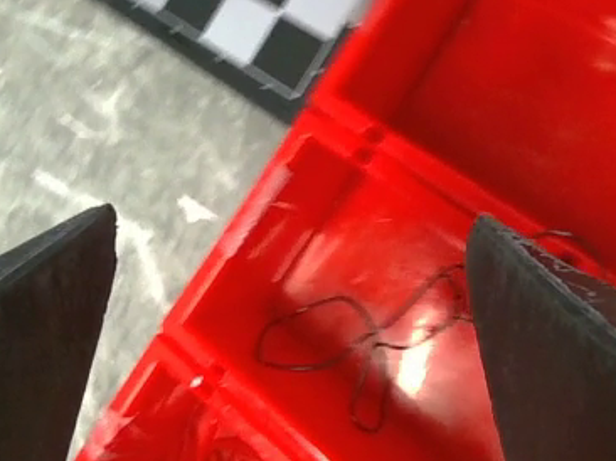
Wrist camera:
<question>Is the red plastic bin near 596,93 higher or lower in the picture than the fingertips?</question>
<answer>Higher.</answer>
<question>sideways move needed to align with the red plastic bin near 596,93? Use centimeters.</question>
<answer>14.0 cm right.</answer>
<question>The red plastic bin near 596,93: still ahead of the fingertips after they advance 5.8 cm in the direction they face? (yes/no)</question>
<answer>Yes.</answer>
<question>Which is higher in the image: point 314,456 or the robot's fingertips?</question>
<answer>The robot's fingertips.</answer>
